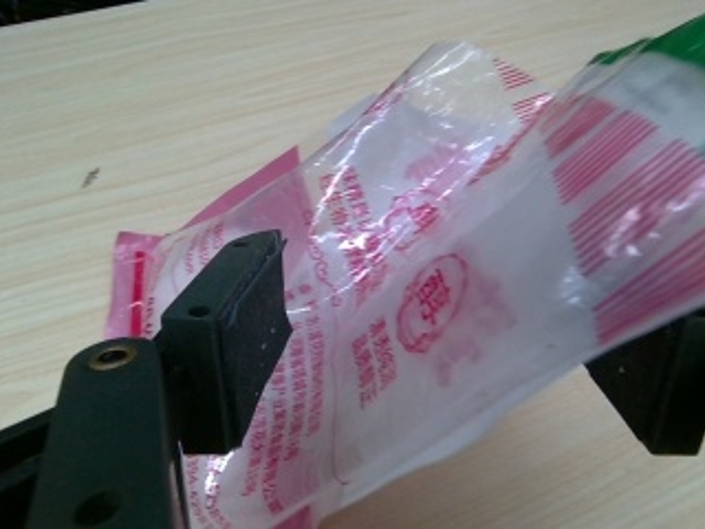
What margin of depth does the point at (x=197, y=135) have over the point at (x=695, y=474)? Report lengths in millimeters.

Close to 137 mm.

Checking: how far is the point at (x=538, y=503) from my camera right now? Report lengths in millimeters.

148 mm or so.

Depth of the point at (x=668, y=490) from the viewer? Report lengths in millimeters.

146 mm, roughly.

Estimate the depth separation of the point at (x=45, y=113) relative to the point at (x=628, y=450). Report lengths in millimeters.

About 157 mm.

